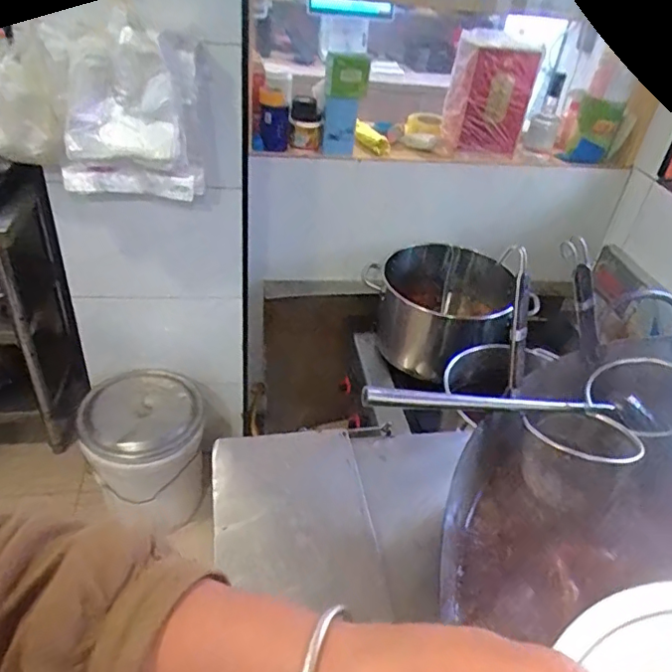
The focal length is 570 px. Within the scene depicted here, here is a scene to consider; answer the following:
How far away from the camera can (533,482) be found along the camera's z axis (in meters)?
0.66

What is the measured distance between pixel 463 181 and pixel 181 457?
111.5cm

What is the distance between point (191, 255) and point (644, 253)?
1303 millimetres

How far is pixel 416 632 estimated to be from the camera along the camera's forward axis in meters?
0.20

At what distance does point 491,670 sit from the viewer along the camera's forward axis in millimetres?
180

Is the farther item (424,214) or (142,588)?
(424,214)

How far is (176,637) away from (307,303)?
1549 mm

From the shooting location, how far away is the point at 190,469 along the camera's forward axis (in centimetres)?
138.9

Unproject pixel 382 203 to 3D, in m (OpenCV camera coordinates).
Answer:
(0.138, -0.396, 1.693)

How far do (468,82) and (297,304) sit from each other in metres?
0.80

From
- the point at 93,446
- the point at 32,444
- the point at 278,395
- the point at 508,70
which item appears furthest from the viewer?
the point at 278,395

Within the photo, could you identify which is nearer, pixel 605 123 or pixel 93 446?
pixel 93 446

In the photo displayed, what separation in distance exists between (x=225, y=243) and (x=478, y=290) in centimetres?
71.0

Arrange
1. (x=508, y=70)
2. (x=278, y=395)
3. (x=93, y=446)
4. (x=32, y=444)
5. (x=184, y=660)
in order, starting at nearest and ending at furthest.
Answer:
(x=184, y=660) < (x=93, y=446) < (x=508, y=70) < (x=32, y=444) < (x=278, y=395)

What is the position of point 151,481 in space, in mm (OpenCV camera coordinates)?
(-441, 348, 1355)

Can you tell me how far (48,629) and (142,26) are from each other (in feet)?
5.06

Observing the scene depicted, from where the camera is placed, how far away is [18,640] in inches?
9.20

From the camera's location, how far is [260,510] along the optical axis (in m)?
0.67

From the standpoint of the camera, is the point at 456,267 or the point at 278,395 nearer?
the point at 456,267

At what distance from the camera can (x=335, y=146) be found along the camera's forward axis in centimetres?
161.5

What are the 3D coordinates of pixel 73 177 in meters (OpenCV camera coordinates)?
(-0.561, -0.338, 1.210)

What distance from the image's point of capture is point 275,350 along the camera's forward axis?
6.327 ft

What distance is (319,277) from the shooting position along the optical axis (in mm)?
1767
